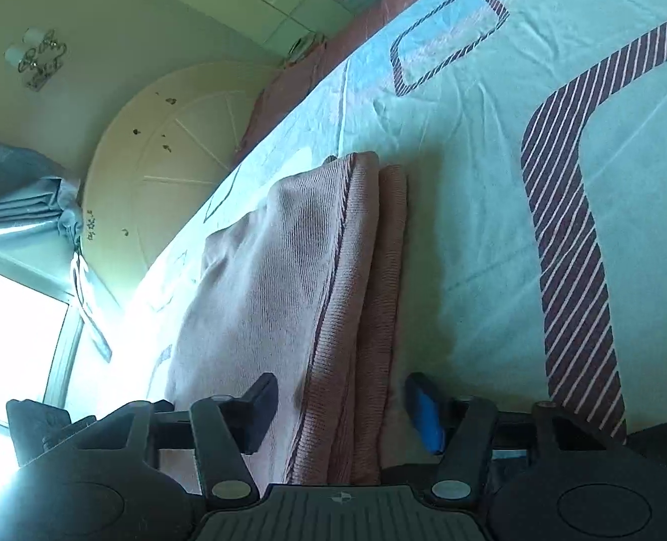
Input: At what distance from the camera does point (123, 50) appear in mm?
Output: About 1472 millimeters.
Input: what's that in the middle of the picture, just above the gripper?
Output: it's a folded piece of dusty pink ribbed fabric, like a garment or a towel.
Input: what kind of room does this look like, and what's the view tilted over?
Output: it looks like a bedroom, with the camera tilted over a bed covered by a patterned sheet.
Input: Is the light green sheet @ (467, 196) at less than 80 millimeters from the camera? Answer yes or no.
Output: No
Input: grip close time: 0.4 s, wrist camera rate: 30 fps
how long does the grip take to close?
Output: the grip close time is 0.4 s.
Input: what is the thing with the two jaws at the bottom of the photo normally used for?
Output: it's a gripper, used for grabbing and holding objects.
